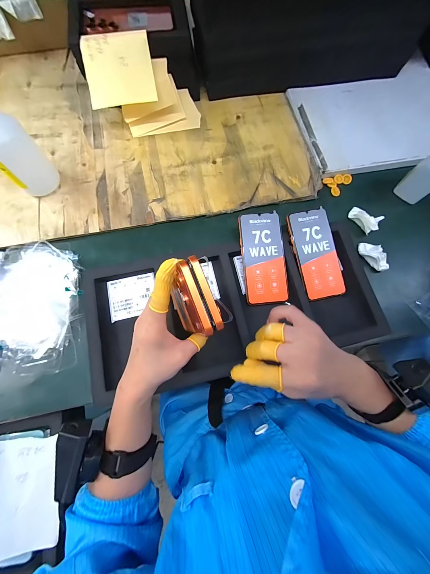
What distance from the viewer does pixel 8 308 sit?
36.2 cm

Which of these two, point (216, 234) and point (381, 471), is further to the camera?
point (216, 234)

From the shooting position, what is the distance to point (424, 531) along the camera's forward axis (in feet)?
0.51

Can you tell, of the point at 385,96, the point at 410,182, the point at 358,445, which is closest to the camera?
the point at 358,445

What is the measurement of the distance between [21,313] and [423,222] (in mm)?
742

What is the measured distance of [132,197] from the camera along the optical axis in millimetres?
457

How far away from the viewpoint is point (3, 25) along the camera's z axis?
0.50 m

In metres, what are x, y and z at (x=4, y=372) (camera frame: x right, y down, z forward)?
(-0.344, 0.139, 0.370)

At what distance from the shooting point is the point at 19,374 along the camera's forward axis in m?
0.37

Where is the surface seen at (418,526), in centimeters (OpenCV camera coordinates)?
(14.2, 16.6, 15.8)

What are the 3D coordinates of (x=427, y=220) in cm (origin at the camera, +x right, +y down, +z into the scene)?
(41.4, -13.0, 44.1)

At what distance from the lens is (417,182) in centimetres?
43.1

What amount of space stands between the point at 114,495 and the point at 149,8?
31.74 inches

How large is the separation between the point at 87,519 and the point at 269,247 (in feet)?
1.40

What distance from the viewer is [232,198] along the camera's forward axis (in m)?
0.47

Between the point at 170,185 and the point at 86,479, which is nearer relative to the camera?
the point at 86,479

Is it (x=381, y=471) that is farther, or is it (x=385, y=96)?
(x=385, y=96)

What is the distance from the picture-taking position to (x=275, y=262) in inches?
16.05

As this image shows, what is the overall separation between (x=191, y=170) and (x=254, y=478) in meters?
0.51

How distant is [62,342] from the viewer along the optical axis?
0.38m

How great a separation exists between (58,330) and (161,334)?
247mm

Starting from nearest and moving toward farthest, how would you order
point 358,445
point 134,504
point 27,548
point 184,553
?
point 184,553 → point 358,445 → point 134,504 → point 27,548

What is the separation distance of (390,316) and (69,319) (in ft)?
1.89
